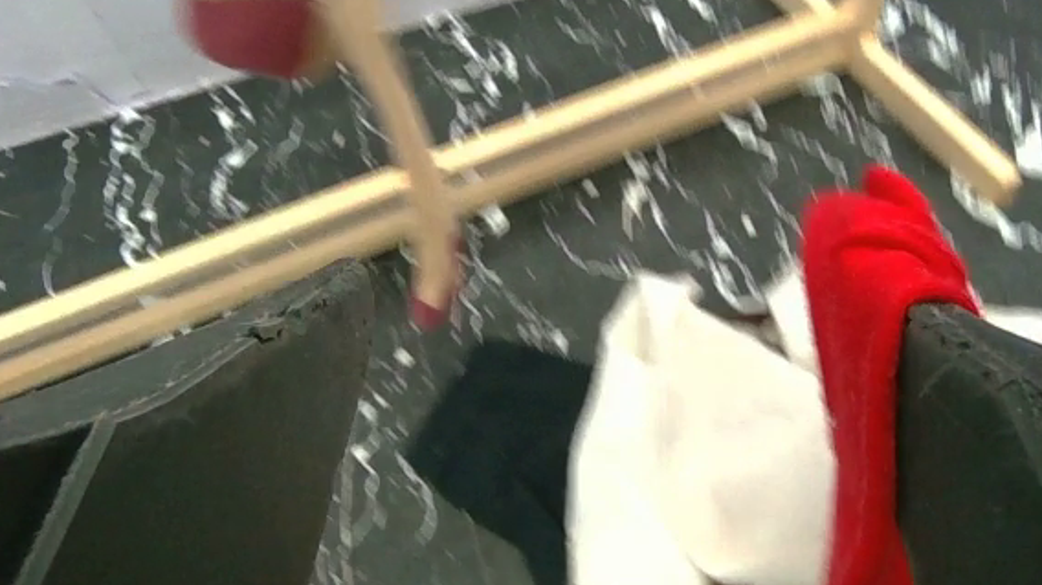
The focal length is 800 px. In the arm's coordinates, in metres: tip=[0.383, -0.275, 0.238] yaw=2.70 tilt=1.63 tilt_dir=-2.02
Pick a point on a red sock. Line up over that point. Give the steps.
Red sock: at (879, 261)
Going straight down, the gripper lands at: (628, 564)
Offset right in the picture ≈ 0.049 m
Offset up in the picture ≈ -0.003 m
Picture right, in the arm's axes = (cos(yaw), sin(yaw)) = (cos(2.70), sin(2.70)) = (-0.904, 0.427)
Picture up, in the arm's axes = (-sin(yaw), cos(yaw)) = (-0.427, -0.904)
Move = offset right × picture right + offset up × picture up = 0.049 × (-0.904, 0.427) + (-0.003) × (-0.427, -0.904) = (-0.043, 0.024) m
New position = tip + move = (0.383, -0.275) + (-0.043, 0.024) = (0.340, -0.251) m
Length of the move = √((-0.043)² + 0.024²) = 0.049 m
Lined up before the move (within 0.02 m)? 0.049 ≥ 0.02, so no
